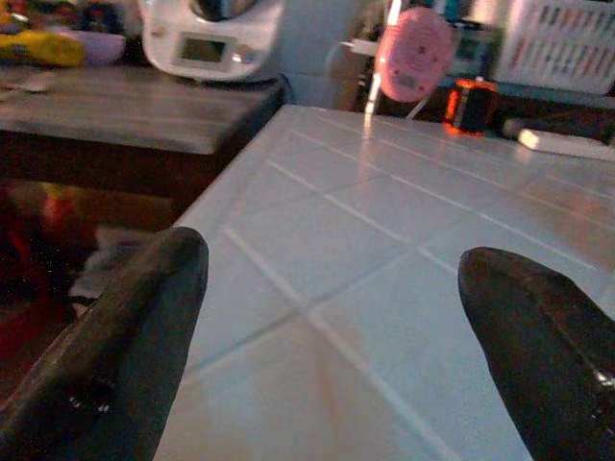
By my estimate, the spot at pixel 502,147 is 607 mm from the camera.
By my estimate, the spot at pixel 169,202 is 496 mm from the camera.
By my estimate, the spot at pixel 325,149 is 486 mm from the camera.
By my estimate, the spot at pixel 157,169 is 469 mm from the camera.
By my estimate, the spot at pixel 563,44 is 670 mm from the camera.
By my estimate, the spot at pixel 516,375 is 76 mm from the camera.
The camera sees the spot at pixel 199,67 at a depth of 781 mm.
The vector from the spot at pixel 516,375 to the spot at pixel 563,44 has a length of 795 mm.
